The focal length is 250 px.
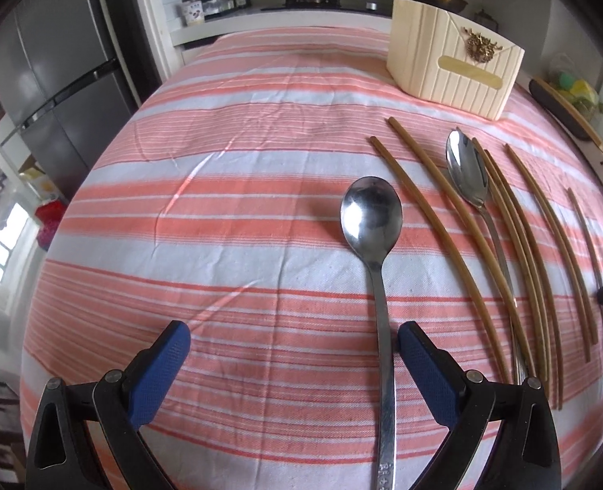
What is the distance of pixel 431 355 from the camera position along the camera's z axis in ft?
0.256

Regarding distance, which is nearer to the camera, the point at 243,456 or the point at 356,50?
the point at 243,456

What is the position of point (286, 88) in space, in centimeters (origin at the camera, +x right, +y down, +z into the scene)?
(-1.4, -17.1, 23.3)

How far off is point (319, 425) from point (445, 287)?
0.096 meters

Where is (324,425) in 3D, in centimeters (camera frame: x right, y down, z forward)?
(1.1, 7.8, 8.6)

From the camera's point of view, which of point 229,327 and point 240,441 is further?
point 229,327

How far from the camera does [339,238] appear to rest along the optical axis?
0.137 m

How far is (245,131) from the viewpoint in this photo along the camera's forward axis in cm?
19.1

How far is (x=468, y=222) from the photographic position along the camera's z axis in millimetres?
140

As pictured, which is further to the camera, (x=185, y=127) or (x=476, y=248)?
(x=185, y=127)

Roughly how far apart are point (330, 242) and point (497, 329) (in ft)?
0.379

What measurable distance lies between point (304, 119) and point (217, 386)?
20.7 centimetres

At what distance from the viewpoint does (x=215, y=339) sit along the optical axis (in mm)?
108

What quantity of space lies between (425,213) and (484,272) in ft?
0.180

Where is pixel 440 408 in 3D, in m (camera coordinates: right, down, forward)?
(0.049, 0.056, 0.062)

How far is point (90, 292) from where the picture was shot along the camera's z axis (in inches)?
4.60

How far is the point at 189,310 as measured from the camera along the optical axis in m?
0.115

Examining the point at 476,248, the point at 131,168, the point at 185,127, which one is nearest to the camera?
the point at 476,248

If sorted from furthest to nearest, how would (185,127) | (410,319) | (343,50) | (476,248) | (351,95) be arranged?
(343,50) > (351,95) > (185,127) > (476,248) > (410,319)

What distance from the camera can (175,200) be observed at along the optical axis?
15.4 cm

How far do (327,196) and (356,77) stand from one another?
0.696 ft

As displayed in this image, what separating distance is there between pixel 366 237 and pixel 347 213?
16mm

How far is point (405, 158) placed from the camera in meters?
0.173
